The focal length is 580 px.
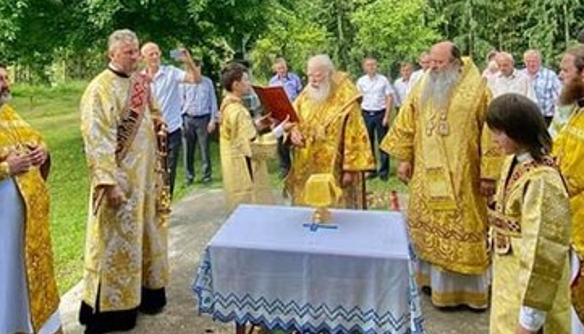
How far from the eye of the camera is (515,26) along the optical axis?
133 ft

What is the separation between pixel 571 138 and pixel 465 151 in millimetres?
1668

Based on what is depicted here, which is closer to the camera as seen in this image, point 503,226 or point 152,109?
point 503,226

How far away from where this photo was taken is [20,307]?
12.7ft

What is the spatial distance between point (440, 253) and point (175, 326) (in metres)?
2.26

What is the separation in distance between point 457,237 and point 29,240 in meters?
3.27

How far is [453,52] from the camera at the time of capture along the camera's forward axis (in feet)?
16.3

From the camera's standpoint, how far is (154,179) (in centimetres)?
470

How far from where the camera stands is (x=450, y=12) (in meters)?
39.7

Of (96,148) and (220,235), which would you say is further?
(96,148)

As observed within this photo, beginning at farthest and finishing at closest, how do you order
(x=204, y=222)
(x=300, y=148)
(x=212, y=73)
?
(x=212, y=73) > (x=204, y=222) > (x=300, y=148)

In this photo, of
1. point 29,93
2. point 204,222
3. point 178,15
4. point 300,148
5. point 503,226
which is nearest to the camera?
point 503,226

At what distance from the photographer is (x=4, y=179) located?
12.0ft

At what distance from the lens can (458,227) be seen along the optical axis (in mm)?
4865

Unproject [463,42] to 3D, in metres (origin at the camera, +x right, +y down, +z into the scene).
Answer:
(11.59, -8.41, 38.62)

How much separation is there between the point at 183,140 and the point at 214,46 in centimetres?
542

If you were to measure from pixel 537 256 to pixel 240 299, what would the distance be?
1.61 metres

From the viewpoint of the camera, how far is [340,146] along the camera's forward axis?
5532 mm

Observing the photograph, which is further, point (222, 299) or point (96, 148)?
point (96, 148)

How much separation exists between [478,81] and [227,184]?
2.63 metres

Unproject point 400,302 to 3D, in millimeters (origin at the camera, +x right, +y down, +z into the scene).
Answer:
(578, 715, 3135)

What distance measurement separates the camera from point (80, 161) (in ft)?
42.6

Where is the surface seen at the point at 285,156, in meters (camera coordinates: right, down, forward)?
(-0.11, -0.19, 9.75)
